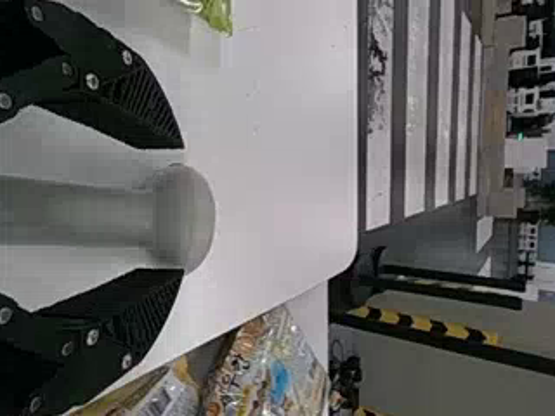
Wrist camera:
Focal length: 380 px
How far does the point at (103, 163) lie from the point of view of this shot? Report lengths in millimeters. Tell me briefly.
The point at (103, 163) appears at a camera distance of 242 mm.

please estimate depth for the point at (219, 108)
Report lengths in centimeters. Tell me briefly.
From the lens, the point at (219, 108) is about 31.5 cm away.

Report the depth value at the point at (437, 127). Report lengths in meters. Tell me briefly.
The camera is separated from the point at (437, 127) by 3.594 m.

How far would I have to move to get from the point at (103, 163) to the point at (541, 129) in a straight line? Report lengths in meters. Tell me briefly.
The distance separating the point at (103, 163) and the point at (541, 129) is roughly 10.551 m.

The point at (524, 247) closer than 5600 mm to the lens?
no

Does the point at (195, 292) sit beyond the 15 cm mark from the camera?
yes

